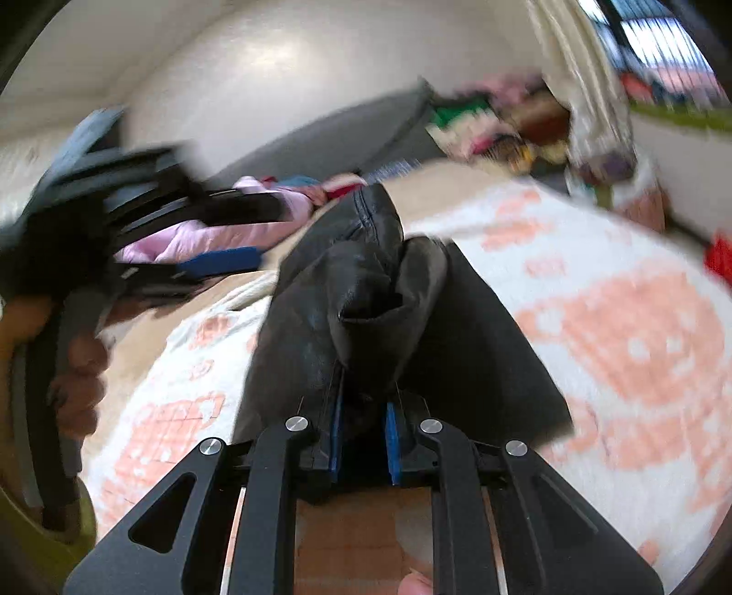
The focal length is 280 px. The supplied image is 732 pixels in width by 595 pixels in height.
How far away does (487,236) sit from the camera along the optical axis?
1.495 ft

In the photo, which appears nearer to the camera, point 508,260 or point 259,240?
point 508,260

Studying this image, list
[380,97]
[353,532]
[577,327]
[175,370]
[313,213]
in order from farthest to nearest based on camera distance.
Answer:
[380,97], [313,213], [175,370], [577,327], [353,532]

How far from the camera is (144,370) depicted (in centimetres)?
57.2

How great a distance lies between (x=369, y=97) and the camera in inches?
67.53

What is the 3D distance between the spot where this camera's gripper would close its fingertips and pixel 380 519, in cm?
11.2

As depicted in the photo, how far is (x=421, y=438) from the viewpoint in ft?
0.229

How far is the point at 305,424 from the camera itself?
72 millimetres

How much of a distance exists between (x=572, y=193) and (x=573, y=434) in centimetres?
141.4

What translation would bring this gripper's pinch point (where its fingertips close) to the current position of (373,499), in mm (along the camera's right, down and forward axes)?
(5, 103, 32)

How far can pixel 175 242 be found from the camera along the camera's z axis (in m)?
0.922

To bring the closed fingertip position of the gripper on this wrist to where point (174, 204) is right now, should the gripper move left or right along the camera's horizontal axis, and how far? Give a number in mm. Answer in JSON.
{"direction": "left", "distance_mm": 79}

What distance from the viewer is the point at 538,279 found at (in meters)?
0.303

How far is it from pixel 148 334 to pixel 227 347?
0.716 m

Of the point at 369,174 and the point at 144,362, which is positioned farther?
the point at 369,174

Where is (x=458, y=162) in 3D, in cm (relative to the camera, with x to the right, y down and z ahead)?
(50.8, -74.3, 132.4)

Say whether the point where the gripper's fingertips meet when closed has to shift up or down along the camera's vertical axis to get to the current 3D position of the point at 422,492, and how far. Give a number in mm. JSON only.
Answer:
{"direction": "down", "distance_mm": 92}

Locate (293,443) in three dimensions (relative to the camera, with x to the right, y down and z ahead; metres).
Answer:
(-0.019, 0.038, 0.066)

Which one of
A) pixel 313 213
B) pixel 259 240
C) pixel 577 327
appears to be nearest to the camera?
pixel 577 327

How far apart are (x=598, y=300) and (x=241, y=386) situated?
463 mm

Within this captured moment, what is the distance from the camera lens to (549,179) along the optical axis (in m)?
1.181

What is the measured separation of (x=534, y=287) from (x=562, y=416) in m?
0.198

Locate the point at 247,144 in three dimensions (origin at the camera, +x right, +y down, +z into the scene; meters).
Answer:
(-0.954, -1.279, 1.899)

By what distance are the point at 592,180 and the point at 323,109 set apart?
186.8cm

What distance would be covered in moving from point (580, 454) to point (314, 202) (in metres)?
1.536

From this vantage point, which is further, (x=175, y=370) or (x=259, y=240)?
(x=259, y=240)

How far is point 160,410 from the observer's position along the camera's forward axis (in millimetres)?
369
